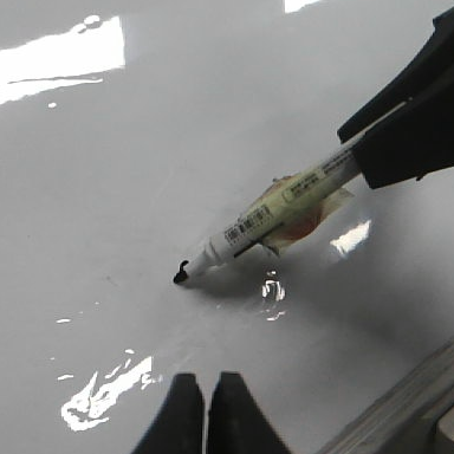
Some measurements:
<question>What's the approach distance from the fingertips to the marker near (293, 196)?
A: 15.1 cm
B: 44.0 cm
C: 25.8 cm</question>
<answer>A</answer>
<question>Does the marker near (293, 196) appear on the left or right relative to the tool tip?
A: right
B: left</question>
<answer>A</answer>
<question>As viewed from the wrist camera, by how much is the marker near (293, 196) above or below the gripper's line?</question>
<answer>up: 0.3 cm</answer>
